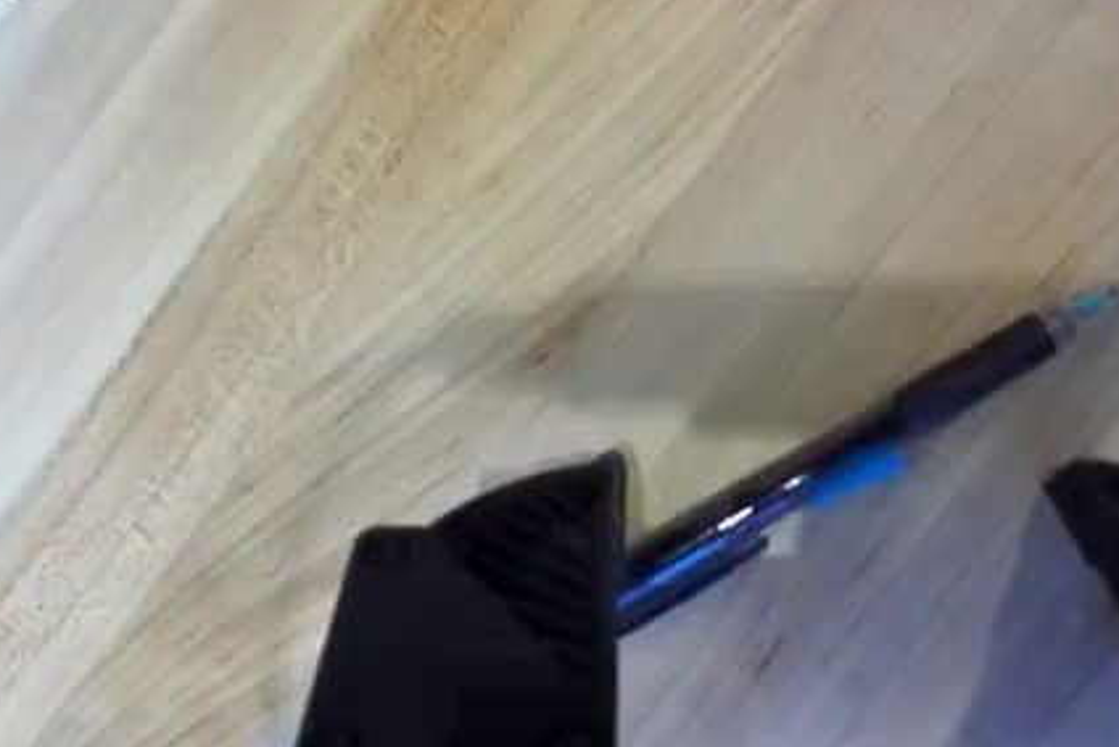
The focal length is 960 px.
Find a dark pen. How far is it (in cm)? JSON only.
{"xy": [713, 539], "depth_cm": 21.0}
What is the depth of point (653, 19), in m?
0.23
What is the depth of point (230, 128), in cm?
24.3
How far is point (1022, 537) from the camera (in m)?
0.21
